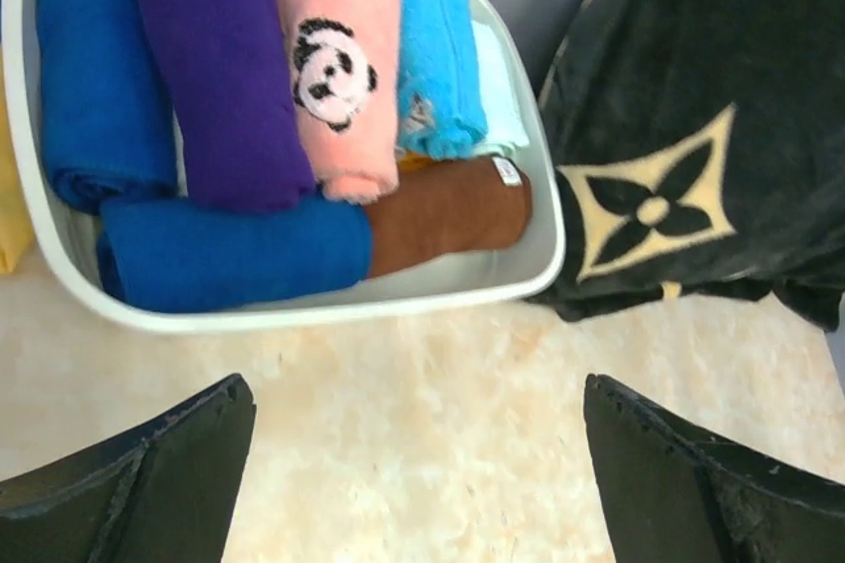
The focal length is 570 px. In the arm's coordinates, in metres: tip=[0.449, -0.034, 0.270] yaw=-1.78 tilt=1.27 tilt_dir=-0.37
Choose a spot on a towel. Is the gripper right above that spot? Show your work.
Towel: at (220, 53)
Where the gripper would land: (244, 471)
Error right in the image ≈ -0.057 m
Error up in the image ≈ 0.201 m
Image right, in the arm's axes = (cos(yaw), sin(yaw)) = (cos(-1.78), sin(-1.78)) = (-0.208, -0.978)
Image up, in the arm's axes = (-sin(yaw), cos(yaw)) = (0.978, -0.208)
Move = error right * image right + error up * image up = -0.057 * (-0.208, -0.978) + 0.201 * (0.978, -0.208) = (0.208, 0.014) m
New position = tip + move = (0.449, -0.034) + (0.208, 0.014) = (0.657, -0.020) m
Distance to move = sqrt(0.208^2 + 0.014^2) = 0.208 m
Lined up (within 0.02 m)? 0.208 >= 0.02, so no
